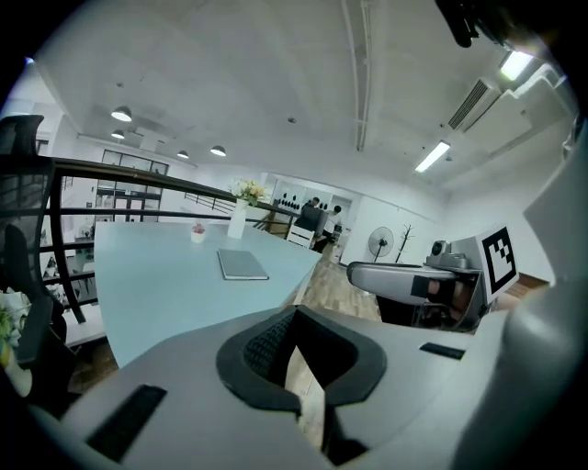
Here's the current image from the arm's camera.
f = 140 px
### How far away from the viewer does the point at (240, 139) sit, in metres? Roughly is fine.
4.32 metres

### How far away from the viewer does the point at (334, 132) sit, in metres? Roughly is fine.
3.20 metres

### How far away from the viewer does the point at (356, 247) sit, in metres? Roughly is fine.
3.62 metres

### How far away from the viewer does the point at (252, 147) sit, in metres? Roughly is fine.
4.43 metres

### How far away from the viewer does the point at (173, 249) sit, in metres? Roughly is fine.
0.42 metres

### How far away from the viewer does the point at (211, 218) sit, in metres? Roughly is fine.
1.08 metres

